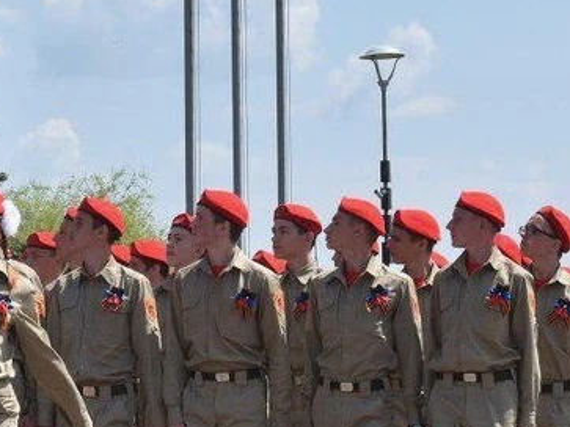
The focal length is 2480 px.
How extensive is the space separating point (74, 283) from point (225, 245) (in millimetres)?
831

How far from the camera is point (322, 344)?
1274cm

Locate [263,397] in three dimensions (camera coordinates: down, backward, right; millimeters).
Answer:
(954, -12868, -114)

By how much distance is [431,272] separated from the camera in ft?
43.9

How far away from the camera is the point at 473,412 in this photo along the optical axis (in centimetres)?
1241

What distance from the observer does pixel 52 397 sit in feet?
37.4

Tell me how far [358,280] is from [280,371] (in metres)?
0.62

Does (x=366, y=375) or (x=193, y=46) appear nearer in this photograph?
(x=366, y=375)

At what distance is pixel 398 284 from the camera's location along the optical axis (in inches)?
496

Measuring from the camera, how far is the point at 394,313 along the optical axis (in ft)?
41.3

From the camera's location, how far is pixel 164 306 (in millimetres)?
13041

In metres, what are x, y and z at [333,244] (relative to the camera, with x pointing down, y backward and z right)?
(0.16, -12.72, 0.25)

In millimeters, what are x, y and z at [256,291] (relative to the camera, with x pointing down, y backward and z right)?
(401, -12842, -146)

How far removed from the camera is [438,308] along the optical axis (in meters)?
12.6

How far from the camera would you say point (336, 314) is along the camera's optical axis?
12639 mm

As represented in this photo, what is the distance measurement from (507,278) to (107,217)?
6.86ft

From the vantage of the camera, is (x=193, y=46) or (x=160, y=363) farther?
(x=193, y=46)

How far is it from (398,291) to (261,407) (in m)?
0.95

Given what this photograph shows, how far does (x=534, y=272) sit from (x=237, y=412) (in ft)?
6.50

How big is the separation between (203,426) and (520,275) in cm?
181
